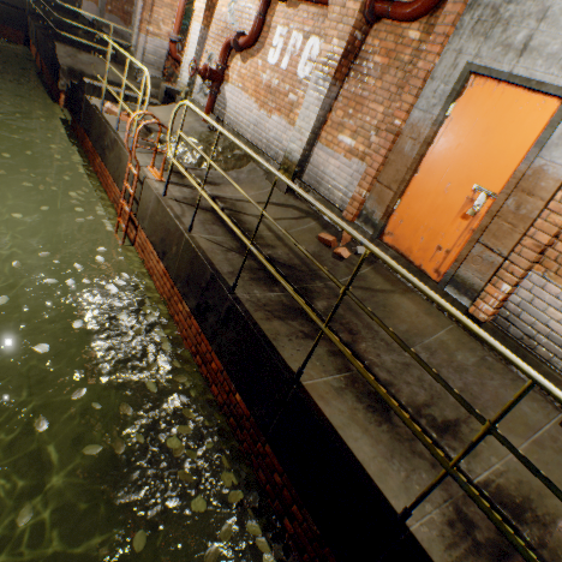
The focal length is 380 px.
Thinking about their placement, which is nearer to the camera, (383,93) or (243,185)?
(383,93)

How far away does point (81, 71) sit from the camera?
11.2m

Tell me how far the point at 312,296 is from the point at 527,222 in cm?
229

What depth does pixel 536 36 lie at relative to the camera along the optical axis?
3819 millimetres

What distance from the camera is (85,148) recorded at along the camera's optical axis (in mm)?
8983

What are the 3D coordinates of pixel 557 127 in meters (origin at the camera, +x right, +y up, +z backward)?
(2.61, 1.44, -3.67)

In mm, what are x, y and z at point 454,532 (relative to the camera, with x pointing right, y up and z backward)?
(1157, -1680, -2549)

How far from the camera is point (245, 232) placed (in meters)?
5.26

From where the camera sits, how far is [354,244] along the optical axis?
5.45 m

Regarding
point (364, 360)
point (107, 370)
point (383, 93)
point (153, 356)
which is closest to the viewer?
point (364, 360)

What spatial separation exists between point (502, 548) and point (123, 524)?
5.47 metres

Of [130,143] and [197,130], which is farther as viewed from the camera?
[197,130]

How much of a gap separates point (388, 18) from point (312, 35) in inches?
64.7

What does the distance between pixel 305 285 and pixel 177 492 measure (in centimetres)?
329

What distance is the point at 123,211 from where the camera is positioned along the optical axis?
6.85 metres

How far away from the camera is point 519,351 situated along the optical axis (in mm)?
3880

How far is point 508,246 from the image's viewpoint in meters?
3.98

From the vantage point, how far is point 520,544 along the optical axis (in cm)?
194

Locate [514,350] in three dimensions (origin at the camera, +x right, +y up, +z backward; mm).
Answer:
(2370, -703, -3915)

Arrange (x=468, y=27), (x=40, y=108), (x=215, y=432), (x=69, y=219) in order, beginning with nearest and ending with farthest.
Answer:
(x=215, y=432) < (x=468, y=27) < (x=69, y=219) < (x=40, y=108)

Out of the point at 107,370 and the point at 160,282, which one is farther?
the point at 107,370

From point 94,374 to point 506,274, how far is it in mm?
7367

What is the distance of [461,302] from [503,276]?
1.79 ft
